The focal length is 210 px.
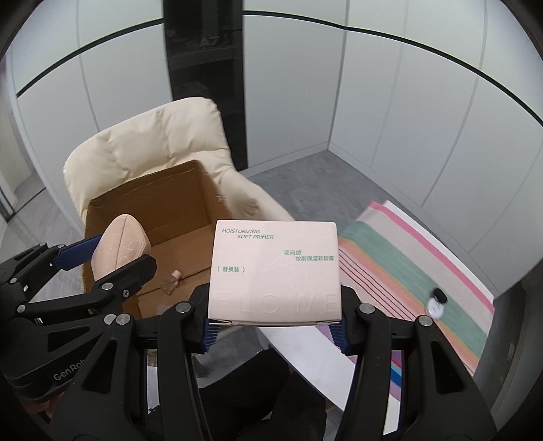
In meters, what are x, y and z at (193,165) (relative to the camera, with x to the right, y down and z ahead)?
(-0.172, -0.106, 0.428)

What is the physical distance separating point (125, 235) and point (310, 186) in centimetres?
129.3

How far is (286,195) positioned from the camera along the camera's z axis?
4.238 ft

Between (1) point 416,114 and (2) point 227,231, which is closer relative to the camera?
(2) point 227,231

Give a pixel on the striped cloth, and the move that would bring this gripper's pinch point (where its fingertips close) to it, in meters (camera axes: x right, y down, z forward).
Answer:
(407, 257), offset (0.361, 0.080, 0.339)

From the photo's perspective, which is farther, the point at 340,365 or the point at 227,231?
the point at 340,365

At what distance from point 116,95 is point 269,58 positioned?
0.782 metres

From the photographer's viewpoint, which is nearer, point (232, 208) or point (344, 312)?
point (344, 312)

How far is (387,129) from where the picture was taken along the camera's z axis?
44.11 inches

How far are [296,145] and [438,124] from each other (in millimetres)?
990

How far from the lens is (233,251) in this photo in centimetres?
8.0

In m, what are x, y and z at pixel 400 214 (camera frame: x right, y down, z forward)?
(0.406, 0.002, 0.573)

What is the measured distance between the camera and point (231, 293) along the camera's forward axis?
0.072 metres

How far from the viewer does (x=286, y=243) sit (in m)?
0.083

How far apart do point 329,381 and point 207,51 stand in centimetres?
120.4

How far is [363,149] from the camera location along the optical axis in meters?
1.365

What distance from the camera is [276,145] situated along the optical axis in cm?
134.7

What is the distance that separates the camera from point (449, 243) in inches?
39.20

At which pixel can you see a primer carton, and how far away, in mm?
(275, 267), 78 mm
